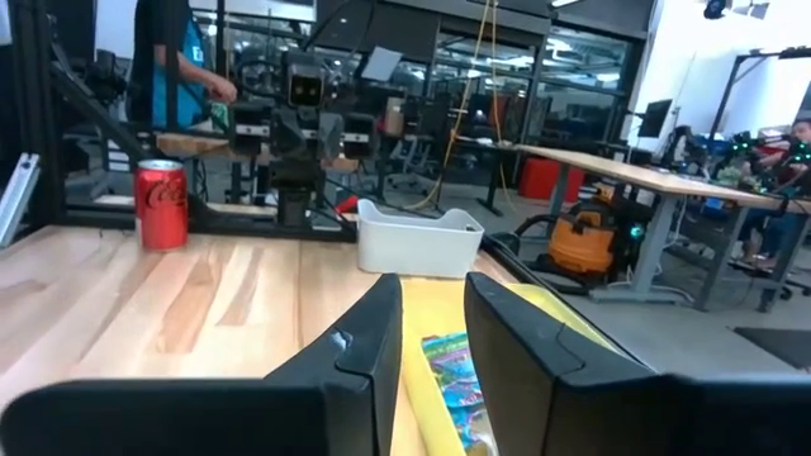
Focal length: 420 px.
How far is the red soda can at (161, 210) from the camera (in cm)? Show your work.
True size ≈ 12.4 cm
Opposite edges: (160, 159), (162, 249)
Size in pixels = √((162 - 160)² + (249 - 159)²) = 90 px
Depth = focal length · true size / size in pixels = 420 · 12.4 / 90 = 57.9 cm
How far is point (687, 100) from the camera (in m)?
4.74
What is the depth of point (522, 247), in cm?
346.7
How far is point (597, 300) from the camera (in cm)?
271.9
